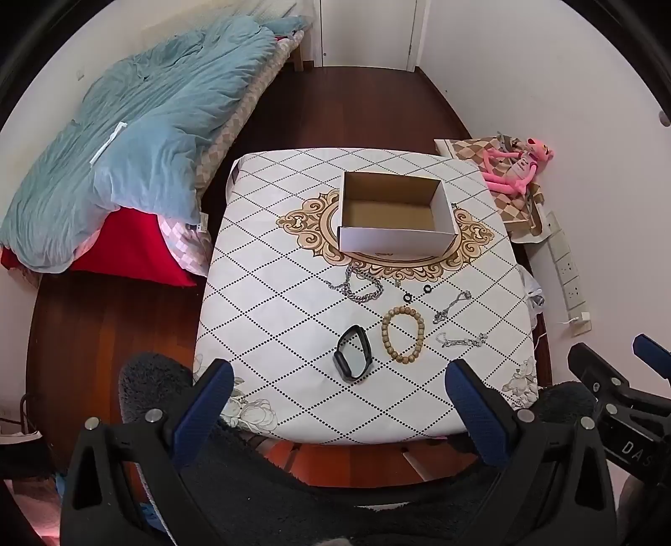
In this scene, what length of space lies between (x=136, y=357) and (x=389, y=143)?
140.4cm

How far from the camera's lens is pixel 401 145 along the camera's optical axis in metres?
1.215

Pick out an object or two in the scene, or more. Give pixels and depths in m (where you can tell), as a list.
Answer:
- chunky silver curb chain (357, 285)
- cardboard box (396, 214): 0.449 m
- wooden bead bracelet (403, 334)
- thin silver chain bracelet (461, 339)
- smart band (353, 353)
- table (260, 319): 0.374 m

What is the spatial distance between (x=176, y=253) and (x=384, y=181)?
498 millimetres

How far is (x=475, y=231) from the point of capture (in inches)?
17.46

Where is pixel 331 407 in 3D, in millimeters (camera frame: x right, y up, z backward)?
(-9, -166, -324)

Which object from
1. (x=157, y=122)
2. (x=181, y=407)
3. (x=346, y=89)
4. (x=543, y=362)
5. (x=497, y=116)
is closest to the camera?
(x=181, y=407)

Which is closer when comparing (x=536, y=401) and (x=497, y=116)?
(x=536, y=401)

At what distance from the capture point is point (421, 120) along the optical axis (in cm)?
134.2

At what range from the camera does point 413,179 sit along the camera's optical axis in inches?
16.01

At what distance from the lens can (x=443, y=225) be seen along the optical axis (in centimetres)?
39.9

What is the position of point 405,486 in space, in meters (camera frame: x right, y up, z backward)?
(0.113, -0.334, -0.323)

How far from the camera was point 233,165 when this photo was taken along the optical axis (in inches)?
21.92

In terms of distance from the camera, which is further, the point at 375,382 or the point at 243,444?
the point at 375,382

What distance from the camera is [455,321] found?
374mm

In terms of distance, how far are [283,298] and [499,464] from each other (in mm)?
360

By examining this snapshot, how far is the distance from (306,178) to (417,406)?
457 mm

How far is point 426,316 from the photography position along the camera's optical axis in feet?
1.238
